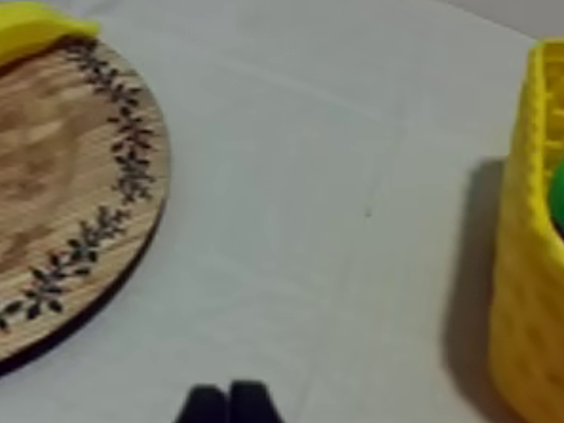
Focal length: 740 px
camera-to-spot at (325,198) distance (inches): 16
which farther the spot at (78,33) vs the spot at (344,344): spot at (78,33)
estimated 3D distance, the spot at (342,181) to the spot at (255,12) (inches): 7
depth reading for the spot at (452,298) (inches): 15
